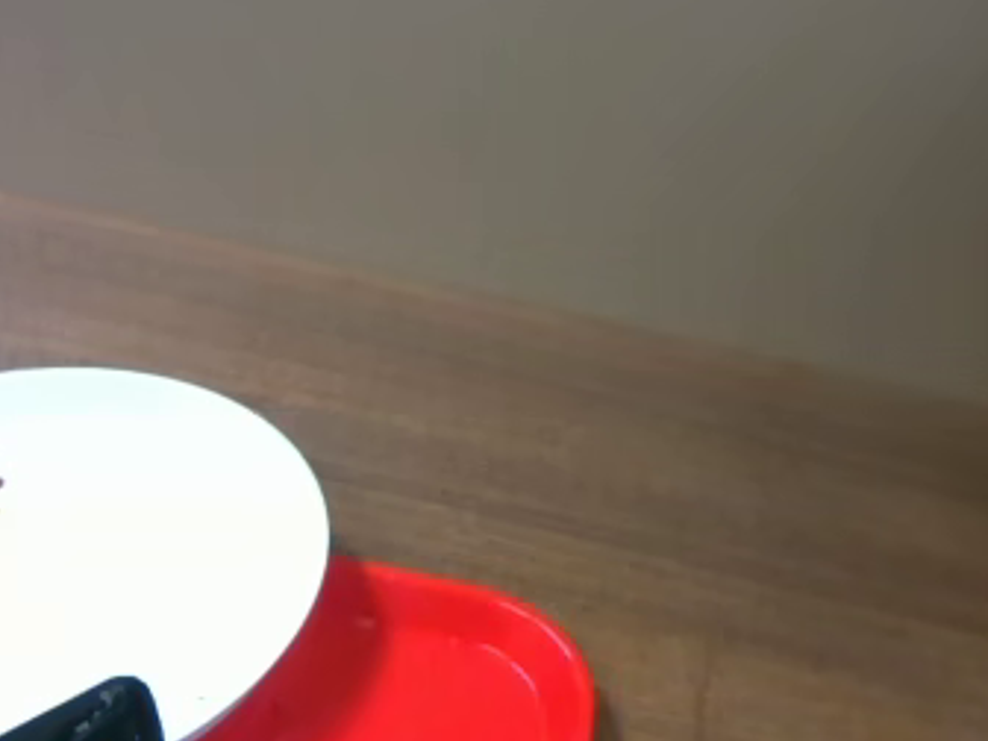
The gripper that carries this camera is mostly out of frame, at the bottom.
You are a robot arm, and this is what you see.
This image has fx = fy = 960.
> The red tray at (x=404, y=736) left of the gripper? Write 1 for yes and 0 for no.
1
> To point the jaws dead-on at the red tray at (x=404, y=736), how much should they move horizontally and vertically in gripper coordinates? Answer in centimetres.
7.1 cm to the left, then 16.2 cm down
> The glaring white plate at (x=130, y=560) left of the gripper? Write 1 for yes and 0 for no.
1
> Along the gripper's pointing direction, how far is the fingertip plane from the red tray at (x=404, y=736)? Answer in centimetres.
15.8 cm
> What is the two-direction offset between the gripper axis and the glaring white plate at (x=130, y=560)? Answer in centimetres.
17.1 cm to the left, then 12.3 cm down
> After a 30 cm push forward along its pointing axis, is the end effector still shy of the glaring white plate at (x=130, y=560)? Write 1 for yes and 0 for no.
0
